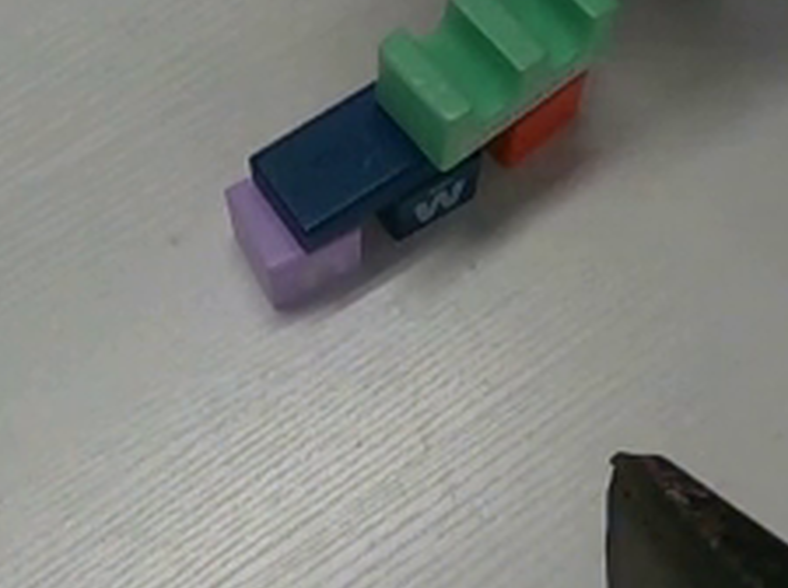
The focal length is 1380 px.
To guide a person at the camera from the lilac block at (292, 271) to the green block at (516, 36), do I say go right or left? Right.
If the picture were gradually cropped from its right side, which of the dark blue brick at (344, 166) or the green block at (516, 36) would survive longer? The dark blue brick.
